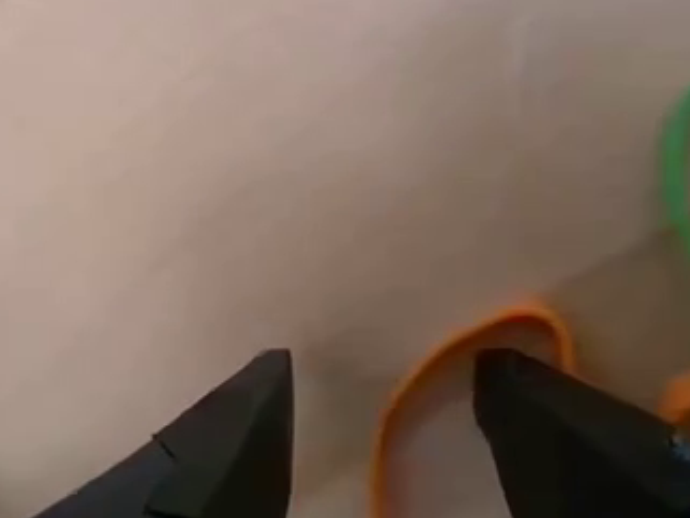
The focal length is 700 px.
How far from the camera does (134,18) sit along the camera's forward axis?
0.334 ft

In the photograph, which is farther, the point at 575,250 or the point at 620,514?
the point at 575,250

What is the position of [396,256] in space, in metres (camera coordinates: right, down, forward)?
(0.007, 0.000, 0.103)

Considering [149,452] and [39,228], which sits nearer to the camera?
[149,452]

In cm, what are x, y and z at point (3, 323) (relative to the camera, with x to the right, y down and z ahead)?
(-6.0, 1.1, 11.9)

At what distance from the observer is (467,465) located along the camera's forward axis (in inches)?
4.28

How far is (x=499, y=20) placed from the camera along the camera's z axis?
9.3 centimetres

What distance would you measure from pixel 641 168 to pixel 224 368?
6.9 cm

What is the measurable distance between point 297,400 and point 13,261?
5.3 centimetres

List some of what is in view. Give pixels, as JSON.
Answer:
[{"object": "orange rubber band", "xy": [458, 437]}]

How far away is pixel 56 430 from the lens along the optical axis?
12.2cm

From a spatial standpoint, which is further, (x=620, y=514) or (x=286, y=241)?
(x=286, y=241)

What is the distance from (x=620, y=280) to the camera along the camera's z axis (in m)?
0.098

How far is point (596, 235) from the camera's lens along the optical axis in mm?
97

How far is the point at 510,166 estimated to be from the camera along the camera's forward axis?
9.7cm

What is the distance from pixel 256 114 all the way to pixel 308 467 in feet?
0.188

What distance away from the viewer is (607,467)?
0.230 feet

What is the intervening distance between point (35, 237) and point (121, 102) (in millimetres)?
28
